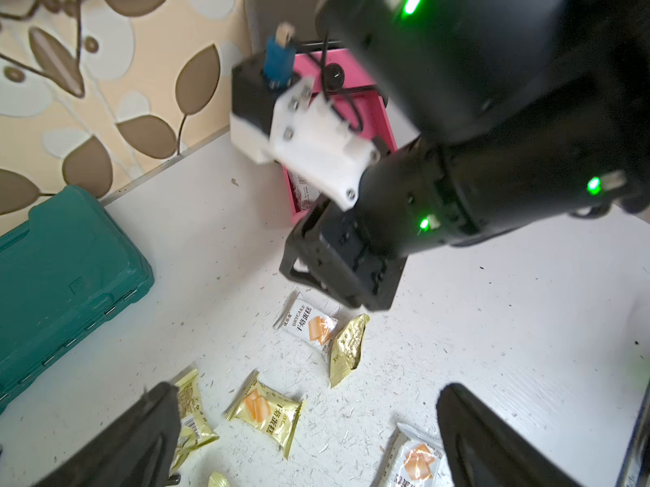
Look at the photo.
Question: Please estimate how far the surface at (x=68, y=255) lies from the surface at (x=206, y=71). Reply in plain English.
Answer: Looks like 34.2 centimeters.

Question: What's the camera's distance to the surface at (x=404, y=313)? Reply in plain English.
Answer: Approximately 37.4 centimeters.

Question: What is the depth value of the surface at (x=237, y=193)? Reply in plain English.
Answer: I'd estimate 45.1 centimeters.

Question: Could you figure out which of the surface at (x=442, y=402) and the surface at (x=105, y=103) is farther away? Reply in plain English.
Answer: Probably the surface at (x=105, y=103).

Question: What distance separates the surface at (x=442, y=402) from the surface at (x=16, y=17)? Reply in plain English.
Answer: The distance is about 49.6 centimeters.

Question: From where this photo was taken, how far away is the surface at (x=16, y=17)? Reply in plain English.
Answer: I'd estimate 27.1 centimeters.

